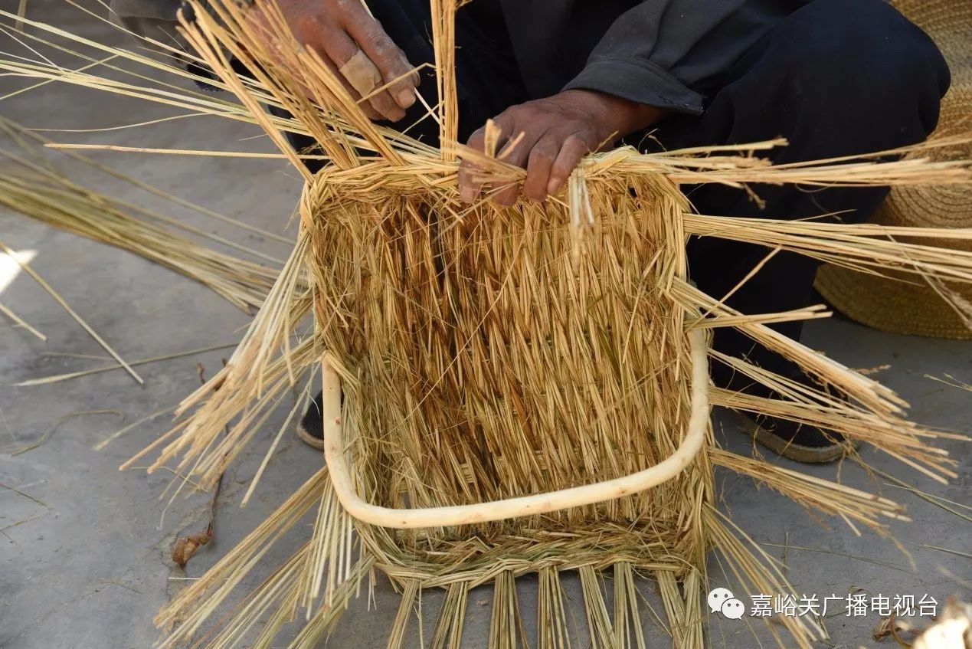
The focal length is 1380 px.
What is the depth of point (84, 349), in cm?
133.8
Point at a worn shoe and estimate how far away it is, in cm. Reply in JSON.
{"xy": [779, 427], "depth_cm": 112.5}
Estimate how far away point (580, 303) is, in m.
0.986
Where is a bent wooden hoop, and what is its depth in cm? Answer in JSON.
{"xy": [516, 502], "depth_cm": 86.8}
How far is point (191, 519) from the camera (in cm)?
109.9
